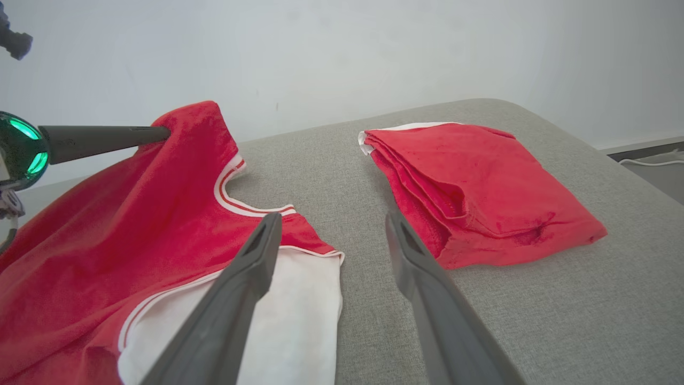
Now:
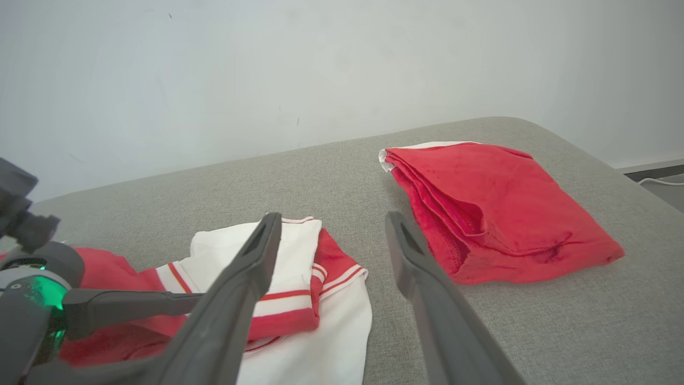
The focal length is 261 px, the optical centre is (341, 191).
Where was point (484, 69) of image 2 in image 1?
[467, 50]
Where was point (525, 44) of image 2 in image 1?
[508, 24]
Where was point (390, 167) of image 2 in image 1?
[369, 149]
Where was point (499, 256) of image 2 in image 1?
[482, 239]
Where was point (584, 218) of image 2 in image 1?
[567, 197]
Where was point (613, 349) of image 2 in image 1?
[597, 330]
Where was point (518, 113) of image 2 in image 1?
[501, 95]
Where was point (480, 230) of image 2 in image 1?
[461, 212]
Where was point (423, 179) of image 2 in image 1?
[403, 161]
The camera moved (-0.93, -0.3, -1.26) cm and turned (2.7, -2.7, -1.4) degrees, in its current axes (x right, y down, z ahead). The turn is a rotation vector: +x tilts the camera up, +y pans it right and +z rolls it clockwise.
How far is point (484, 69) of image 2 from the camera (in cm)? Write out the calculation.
Same point in image 1: (467, 50)
Lens distortion: small
Corrected for the turn = (467, 50) rotated by (-2.7, 2.7, 1.4) degrees = (483, 66)
Parallax in y = 66 - 69 = -3 px, too small to triangulate
Depth by eye: about 53.9 cm
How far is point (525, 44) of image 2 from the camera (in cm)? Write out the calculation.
Same point in image 1: (508, 24)
Lens distortion: too large to triangulate
Depth by eye: about 51.4 cm
